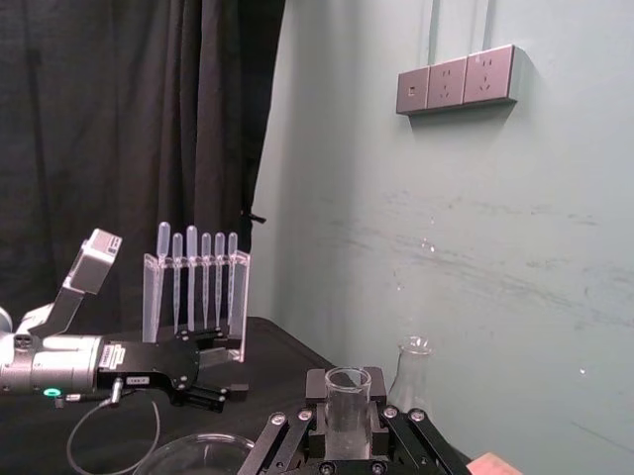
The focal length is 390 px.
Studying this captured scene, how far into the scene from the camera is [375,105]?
98.4 cm

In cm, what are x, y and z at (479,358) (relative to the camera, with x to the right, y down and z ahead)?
(31.5, 22.8, 76.8)

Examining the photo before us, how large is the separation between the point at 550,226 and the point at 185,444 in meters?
0.63

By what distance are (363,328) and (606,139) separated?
0.69m

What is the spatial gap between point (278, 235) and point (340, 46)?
652 millimetres

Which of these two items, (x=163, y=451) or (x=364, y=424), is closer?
(x=364, y=424)

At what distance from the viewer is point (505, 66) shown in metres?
0.66

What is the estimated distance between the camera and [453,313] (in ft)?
2.68

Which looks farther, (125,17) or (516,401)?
(125,17)

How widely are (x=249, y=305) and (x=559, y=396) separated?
121.8cm

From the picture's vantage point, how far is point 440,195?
83.4 centimetres

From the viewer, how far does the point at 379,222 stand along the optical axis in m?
0.99

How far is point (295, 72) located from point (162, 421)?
111.7cm

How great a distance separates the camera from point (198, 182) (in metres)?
0.96

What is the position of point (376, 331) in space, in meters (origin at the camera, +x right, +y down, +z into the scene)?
(0.145, 0.227, 1.011)

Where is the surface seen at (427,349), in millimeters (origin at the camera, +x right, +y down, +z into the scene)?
(120, 120, 439)

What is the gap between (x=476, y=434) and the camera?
2.552 ft

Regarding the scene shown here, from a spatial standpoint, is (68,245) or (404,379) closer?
(404,379)

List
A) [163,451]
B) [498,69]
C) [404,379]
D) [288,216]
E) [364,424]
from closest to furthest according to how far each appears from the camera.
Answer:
1. [364,424]
2. [163,451]
3. [404,379]
4. [498,69]
5. [288,216]

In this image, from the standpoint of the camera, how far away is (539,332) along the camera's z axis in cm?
67.2

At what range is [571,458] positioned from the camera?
2.086ft

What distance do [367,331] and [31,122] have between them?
3.423 ft

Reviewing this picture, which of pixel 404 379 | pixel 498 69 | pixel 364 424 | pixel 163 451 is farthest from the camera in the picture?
pixel 498 69
